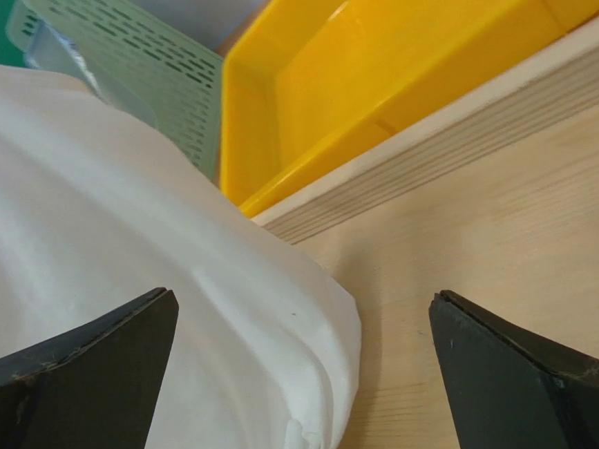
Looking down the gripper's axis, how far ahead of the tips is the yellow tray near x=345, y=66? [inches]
14.0 inches
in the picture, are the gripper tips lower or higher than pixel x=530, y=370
higher
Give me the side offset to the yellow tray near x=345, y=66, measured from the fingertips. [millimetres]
45 millimetres to the right
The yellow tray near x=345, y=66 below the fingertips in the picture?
no
